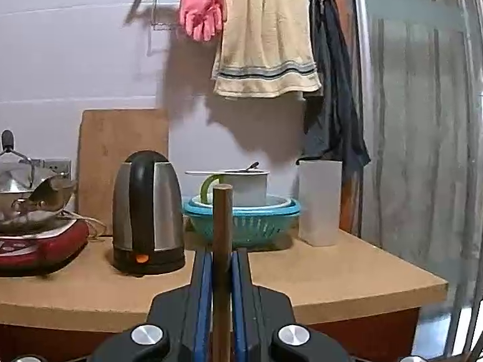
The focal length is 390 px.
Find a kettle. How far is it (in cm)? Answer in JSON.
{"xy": [147, 220], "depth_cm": 70.4}
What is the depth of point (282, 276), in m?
0.71
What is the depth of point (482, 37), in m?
1.36
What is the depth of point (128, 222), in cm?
69.8
